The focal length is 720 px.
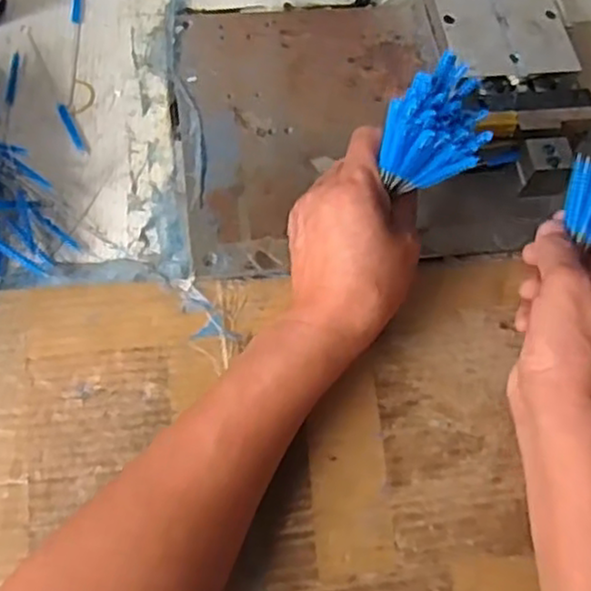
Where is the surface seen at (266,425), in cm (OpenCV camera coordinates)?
(-1.5, 6.7, 38.9)

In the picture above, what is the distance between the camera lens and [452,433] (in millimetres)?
449

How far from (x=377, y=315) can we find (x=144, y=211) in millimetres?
183

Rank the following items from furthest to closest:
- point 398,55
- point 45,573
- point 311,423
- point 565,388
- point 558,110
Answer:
point 398,55 → point 558,110 → point 311,423 → point 565,388 → point 45,573

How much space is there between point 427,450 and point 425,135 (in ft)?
0.617

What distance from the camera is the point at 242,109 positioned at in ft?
1.690

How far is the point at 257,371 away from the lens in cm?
40.0

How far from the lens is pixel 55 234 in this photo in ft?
1.553

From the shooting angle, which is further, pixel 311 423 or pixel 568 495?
pixel 311 423

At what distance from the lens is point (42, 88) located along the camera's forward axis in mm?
517

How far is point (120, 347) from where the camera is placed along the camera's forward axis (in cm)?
44.8

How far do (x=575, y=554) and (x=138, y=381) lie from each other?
9.93 inches

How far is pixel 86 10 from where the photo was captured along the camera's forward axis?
548mm

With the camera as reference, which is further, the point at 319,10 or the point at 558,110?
the point at 319,10

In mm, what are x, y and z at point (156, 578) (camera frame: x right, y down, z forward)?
(-64, 128, 350)

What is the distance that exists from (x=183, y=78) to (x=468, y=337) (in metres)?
0.277

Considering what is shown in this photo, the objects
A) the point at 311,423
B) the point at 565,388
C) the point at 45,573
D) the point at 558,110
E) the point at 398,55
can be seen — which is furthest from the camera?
the point at 398,55

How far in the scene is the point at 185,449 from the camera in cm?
38.1

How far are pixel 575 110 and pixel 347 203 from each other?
20.4 centimetres

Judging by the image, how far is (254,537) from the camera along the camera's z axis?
418 millimetres

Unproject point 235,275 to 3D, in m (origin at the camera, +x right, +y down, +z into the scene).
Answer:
(-0.039, -0.014, 0.470)

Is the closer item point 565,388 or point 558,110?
point 565,388

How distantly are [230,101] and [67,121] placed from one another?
0.119 metres
